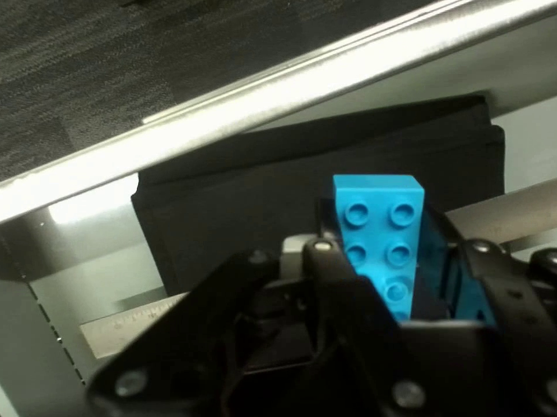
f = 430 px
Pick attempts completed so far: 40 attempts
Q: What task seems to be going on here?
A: Picking up or placing a toy brick
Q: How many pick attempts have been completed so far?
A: 40 pick attempts have been completed so far.
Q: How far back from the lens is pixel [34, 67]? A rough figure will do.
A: 42 in
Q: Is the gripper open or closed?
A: Closed around an object
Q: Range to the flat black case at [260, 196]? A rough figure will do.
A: 12 in
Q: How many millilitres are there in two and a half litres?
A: There are 2,500 millilitres in two and a half litres.
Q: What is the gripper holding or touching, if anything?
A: A blue studded toy brick
